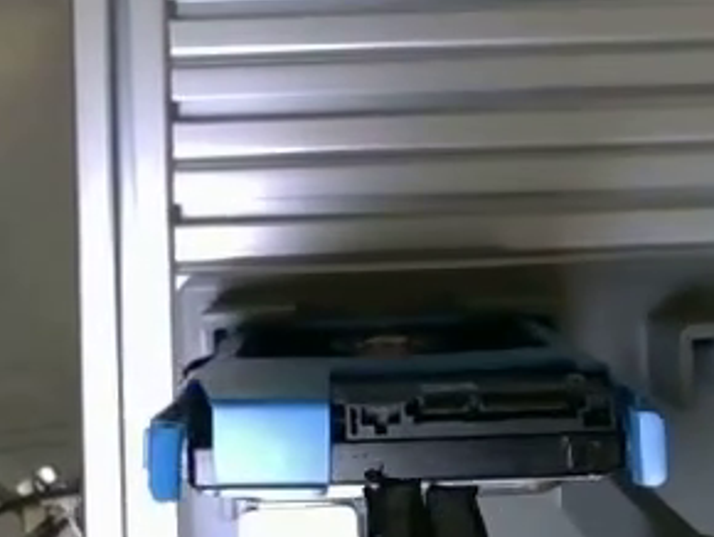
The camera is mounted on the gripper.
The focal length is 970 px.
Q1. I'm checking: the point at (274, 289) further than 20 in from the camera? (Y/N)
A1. N.

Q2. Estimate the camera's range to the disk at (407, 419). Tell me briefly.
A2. About 9 in.

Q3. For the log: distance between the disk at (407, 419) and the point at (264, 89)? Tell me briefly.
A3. Estimated: 7 in.

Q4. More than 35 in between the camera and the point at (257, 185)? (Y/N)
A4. N.

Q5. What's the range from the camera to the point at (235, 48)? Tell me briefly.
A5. Estimated at 15 in.

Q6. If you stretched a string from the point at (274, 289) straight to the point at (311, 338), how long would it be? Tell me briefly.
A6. Close to 2 in.

